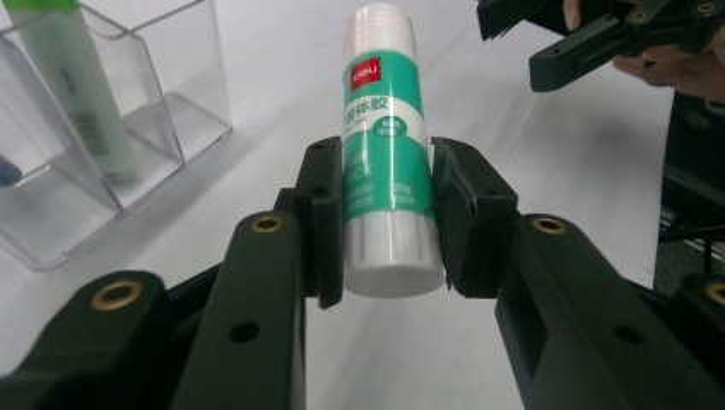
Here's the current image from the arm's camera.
How far is the point at (158, 64) from me, looking through this camera? -> 161 millimetres
please estimate depth for the green-and-white glue stick at (382, 146) -> 94 millimetres
Okay, the point at (722, 217) versus the point at (320, 383): which one's closer to the camera? -> the point at (320, 383)
Where along the depth axis is the point at (187, 248), counting from the camera? -> 187 millimetres
What's the 3D distance the green-and-white glue stick at (382, 146) to the point at (483, 388)? -> 135 millimetres
